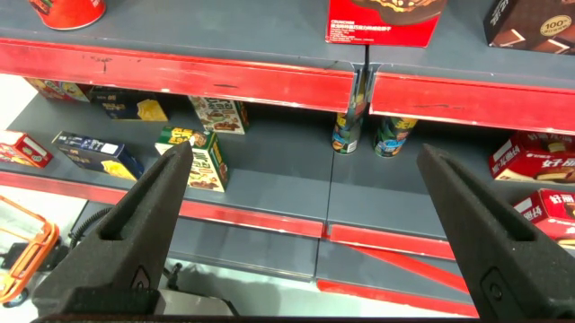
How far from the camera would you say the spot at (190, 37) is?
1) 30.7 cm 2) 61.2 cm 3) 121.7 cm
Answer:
1
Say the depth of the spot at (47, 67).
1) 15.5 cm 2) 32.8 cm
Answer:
2
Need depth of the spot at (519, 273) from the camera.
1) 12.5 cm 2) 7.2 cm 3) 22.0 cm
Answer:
2
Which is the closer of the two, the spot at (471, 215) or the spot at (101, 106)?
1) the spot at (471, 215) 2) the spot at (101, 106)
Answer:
1
